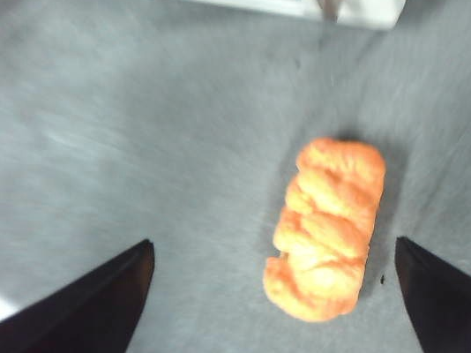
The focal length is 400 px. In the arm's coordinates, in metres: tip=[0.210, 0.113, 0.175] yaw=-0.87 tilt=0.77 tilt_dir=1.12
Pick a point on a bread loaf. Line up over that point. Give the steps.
Bread loaf: pixel (326, 226)
Spot straight below the gripper: (345, 267)
Offset right in the picture: about -0.008 m
Offset up in the picture: about 0.023 m
Picture right, in the arm's axes = (cos(yaw), sin(yaw)) = (cos(-0.87), sin(-0.87)) = (0.645, -0.764)
Picture up, in the arm's axes = (-sin(yaw), cos(yaw)) = (0.764, 0.645)
Move = offset right * picture right + offset up * picture up = -0.008 * (0.645, -0.764) + 0.023 * (0.764, 0.645) = (0.012, 0.021) m
Goal = tip + move = (0.210, 0.113) + (0.012, 0.021) = (0.222, 0.134) m
Distance to move = sqrt(0.012^2 + 0.021^2) = 0.024 m
Lined up to begin with (within 0.02 m)? 0.024 >= 0.02, so no
